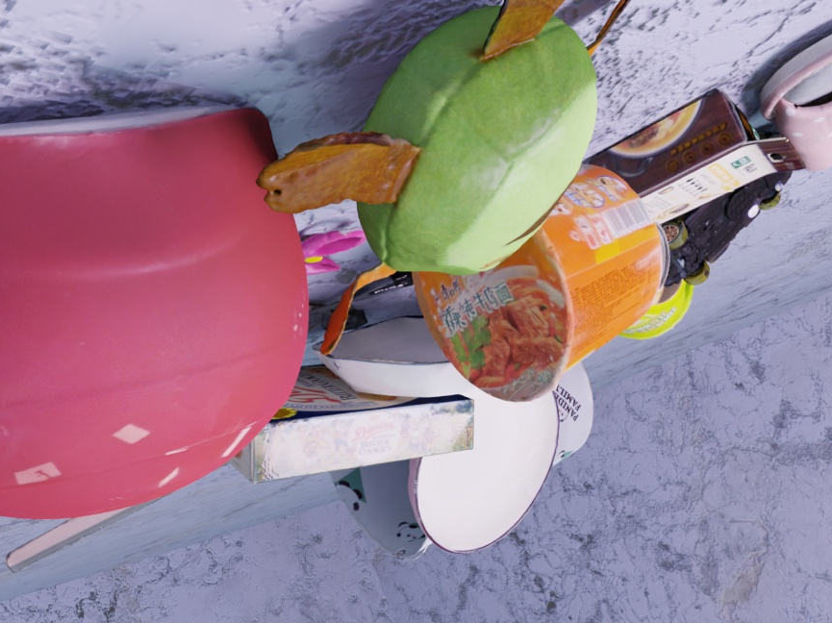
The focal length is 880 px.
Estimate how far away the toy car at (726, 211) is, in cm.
73.2
